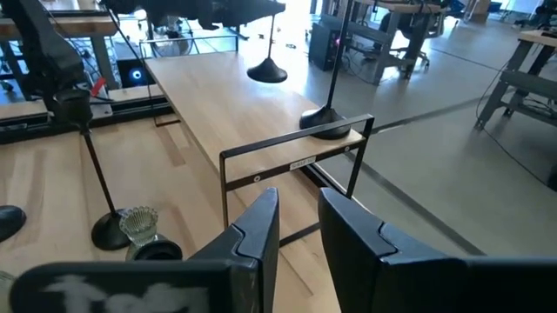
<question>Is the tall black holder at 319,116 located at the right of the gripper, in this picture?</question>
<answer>Yep</answer>
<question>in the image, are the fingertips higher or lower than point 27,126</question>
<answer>Lower</answer>
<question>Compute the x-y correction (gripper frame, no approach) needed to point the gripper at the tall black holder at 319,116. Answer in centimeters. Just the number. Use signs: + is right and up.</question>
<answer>[4.4, -2.8]</answer>
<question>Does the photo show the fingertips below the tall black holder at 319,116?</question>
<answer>Yep</answer>
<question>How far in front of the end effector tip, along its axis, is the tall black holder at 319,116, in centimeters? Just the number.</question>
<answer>26.6</answer>
